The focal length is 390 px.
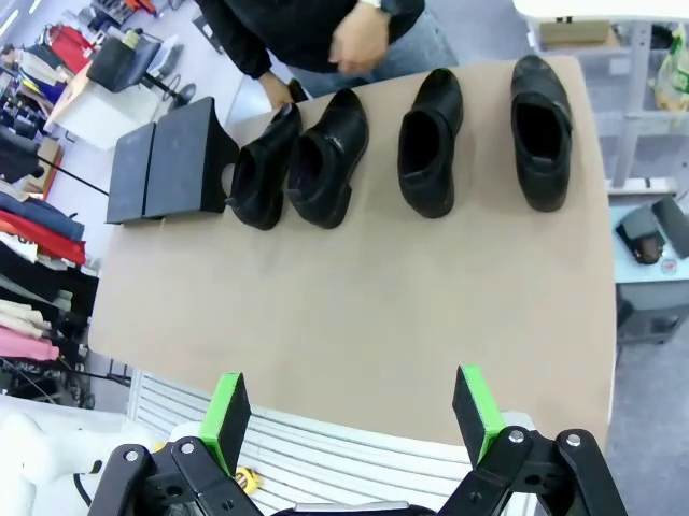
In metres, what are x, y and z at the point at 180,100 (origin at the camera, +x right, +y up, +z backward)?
(-1.502, 1.518, -3.134)

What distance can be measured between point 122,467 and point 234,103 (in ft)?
9.889

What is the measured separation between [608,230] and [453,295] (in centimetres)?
22.5

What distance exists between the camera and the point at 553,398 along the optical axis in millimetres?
394

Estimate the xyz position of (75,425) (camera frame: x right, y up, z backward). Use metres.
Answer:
(-1.413, -0.840, -1.582)

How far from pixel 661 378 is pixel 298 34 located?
56.47 inches

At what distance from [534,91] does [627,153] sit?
866 millimetres

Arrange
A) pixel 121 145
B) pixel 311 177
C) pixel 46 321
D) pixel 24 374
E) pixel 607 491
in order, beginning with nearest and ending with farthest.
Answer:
pixel 607 491 → pixel 311 177 → pixel 121 145 → pixel 46 321 → pixel 24 374

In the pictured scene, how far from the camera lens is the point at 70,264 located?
5.412ft

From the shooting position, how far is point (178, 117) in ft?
2.593

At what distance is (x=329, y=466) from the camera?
2.110ft

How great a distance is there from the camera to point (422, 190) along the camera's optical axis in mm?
479

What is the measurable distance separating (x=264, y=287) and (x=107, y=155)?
173.47 inches

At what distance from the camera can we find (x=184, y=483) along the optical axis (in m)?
0.084

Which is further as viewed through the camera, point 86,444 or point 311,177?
point 86,444

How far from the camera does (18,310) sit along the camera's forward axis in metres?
1.351

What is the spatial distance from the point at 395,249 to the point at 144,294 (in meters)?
0.625

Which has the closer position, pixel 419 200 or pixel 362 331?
pixel 419 200

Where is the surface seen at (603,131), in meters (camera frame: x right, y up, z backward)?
(1.070, 0.554, -1.289)

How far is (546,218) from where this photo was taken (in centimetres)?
46.1

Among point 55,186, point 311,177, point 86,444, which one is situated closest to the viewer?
point 311,177

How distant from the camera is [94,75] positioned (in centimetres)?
247.4
